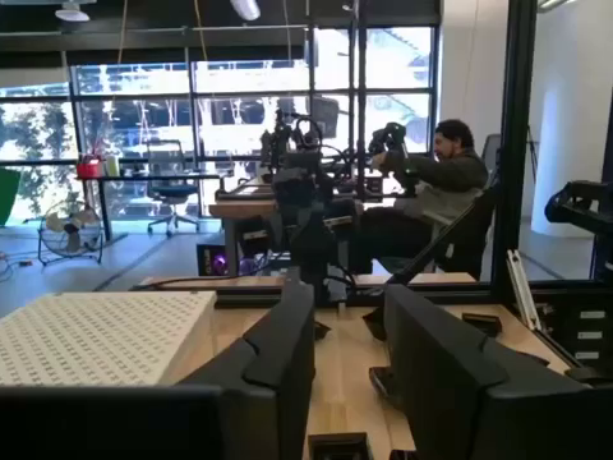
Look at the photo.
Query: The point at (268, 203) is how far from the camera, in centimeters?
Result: 206.6 centimeters
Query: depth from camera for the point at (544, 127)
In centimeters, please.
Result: 364.0 centimeters
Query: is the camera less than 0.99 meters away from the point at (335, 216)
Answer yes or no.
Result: Yes
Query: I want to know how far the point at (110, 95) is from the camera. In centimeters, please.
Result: 450.8 centimeters
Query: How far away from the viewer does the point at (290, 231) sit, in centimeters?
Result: 62.0 centimeters
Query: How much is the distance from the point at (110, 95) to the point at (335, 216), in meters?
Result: 4.675 meters
